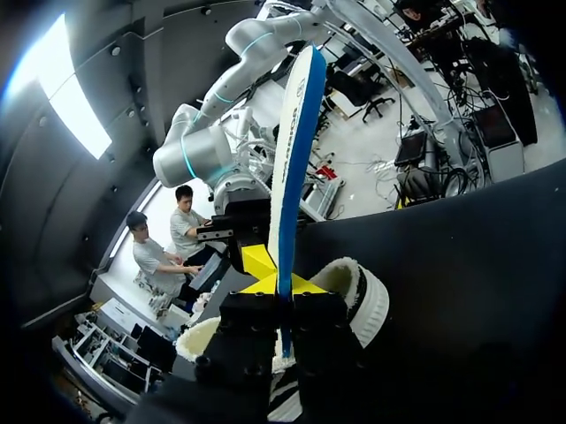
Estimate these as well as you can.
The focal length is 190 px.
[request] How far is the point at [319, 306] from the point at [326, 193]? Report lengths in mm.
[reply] Close to 1853 mm.
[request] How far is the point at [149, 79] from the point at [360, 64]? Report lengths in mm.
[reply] Close to 3730 mm.
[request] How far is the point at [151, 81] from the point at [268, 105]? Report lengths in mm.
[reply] Close to 3649 mm.
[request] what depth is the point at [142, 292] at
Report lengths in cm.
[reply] About 321.7 cm.
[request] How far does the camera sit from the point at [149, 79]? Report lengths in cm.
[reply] It's about 170.4 cm away.
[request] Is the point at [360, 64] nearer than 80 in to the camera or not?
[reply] No.
